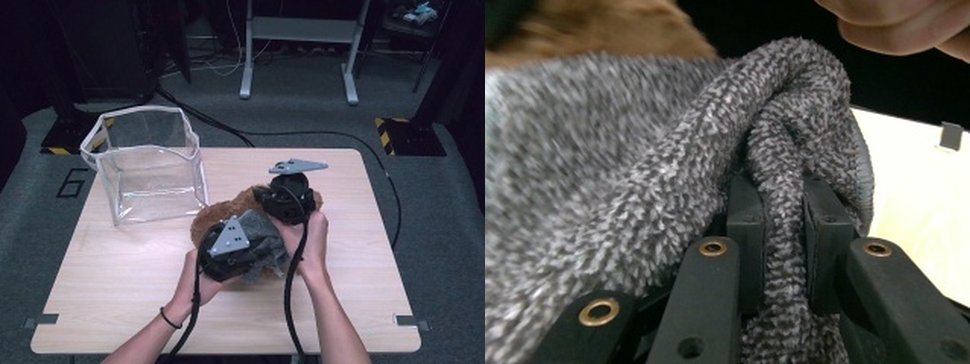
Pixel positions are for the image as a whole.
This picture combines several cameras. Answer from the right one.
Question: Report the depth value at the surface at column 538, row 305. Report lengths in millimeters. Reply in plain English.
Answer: The camera is 72 millimetres from the surface at column 538, row 305.

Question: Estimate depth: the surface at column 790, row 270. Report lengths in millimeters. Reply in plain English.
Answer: Close to 83 millimetres.

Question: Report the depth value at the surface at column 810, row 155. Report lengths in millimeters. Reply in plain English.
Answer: Estimated at 104 millimetres.

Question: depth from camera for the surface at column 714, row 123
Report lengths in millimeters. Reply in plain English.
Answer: Looks like 92 millimetres.

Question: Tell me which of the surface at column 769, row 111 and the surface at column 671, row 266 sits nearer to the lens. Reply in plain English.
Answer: It's the surface at column 671, row 266.

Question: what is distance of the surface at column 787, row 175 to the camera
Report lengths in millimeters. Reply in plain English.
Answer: That's 93 millimetres.

